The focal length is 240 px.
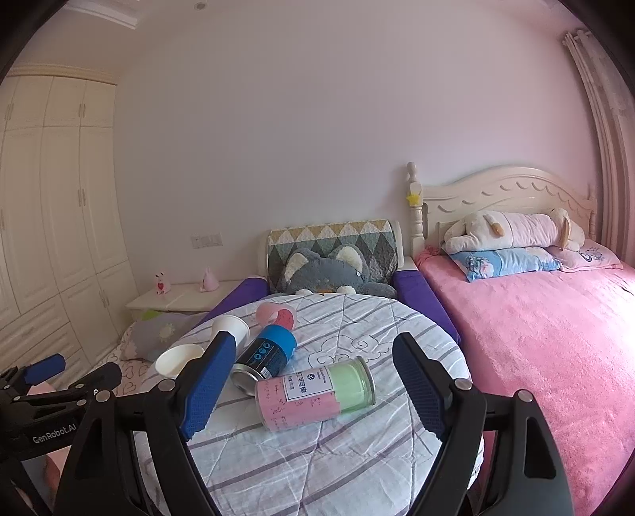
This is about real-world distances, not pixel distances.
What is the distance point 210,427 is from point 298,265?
2.993 feet

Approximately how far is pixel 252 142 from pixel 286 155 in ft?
0.757

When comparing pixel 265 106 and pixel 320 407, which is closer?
pixel 320 407

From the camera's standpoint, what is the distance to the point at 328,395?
0.778 ft

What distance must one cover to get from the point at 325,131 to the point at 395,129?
1.241 feet

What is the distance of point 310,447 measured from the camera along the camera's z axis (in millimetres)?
218

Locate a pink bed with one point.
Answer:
(556,337)

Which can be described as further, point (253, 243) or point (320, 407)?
point (253, 243)

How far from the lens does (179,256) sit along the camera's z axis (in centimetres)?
157.2

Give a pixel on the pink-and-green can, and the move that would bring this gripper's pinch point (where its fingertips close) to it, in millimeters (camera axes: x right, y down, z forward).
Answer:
(316, 393), offset (2, 92, 108)

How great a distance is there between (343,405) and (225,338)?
0.191 meters

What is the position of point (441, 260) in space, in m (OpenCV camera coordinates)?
(0.655, -0.059, 1.125)

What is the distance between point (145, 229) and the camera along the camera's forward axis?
5.111ft

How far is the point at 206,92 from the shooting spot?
3.794ft

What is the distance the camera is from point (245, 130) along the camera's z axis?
1225 mm

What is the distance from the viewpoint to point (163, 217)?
149.6cm

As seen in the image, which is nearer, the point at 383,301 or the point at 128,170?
the point at 383,301

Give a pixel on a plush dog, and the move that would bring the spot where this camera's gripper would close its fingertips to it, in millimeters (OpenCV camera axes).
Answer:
(512, 230), offset (1005, -247, 790)

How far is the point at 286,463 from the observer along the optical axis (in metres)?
0.198

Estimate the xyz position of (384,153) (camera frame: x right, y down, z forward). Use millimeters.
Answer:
(380, -633, 1160)
